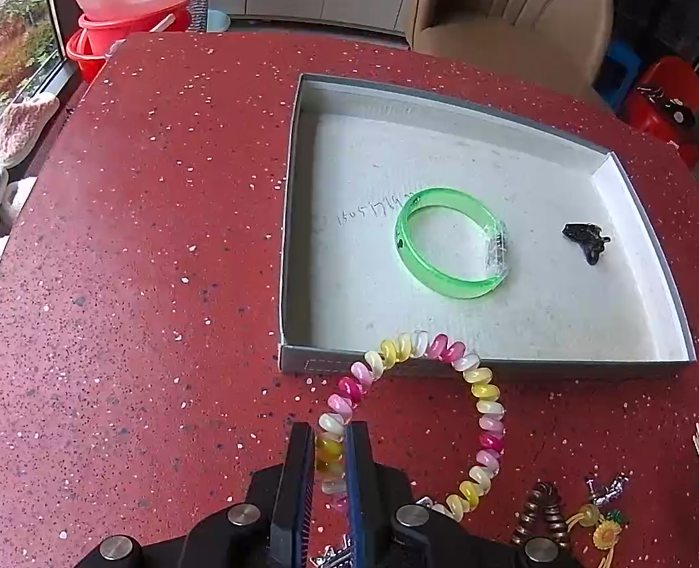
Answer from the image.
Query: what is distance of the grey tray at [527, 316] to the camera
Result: 24.0 centimeters
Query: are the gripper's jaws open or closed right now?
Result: nearly closed, just a narrow gap
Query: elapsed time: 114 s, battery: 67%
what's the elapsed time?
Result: 114 s
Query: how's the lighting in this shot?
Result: fairly bright, looks like daylight
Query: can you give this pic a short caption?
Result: gripper with a beaded bracelet by a shallow box
